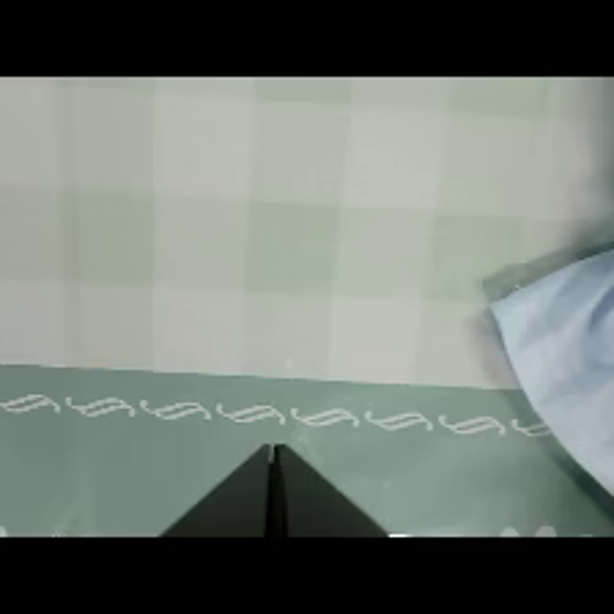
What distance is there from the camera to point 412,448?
0.320 m

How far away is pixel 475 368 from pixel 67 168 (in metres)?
0.210

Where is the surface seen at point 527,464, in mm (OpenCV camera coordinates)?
(135, 64, 325)

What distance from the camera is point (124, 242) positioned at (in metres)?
0.280

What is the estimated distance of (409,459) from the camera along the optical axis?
0.322m

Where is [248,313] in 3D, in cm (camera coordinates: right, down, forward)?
(-0.9, -1.3, 29.3)

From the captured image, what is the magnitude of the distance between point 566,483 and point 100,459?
0.791 feet

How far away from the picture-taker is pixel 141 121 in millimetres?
263

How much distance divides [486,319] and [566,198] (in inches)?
2.48

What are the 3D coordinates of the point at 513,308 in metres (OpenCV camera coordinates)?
(0.117, -0.015, 0.297)

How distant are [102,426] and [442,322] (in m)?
0.173

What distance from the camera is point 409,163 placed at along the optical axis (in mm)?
274

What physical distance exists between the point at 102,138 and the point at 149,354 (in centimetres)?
9.9

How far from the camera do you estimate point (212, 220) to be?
0.278 meters

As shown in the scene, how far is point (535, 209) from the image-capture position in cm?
28.2

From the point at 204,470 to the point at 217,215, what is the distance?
0.424 feet

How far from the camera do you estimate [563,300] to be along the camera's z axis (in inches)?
11.68

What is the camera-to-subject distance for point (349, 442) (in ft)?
1.043
